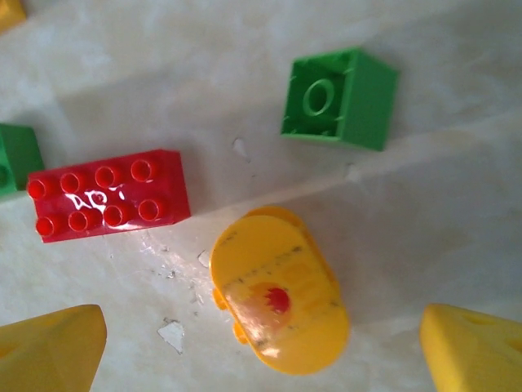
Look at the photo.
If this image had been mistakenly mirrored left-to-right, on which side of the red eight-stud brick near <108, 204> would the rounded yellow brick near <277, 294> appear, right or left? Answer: Left.
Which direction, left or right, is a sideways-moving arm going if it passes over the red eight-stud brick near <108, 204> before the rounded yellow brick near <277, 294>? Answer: Right.
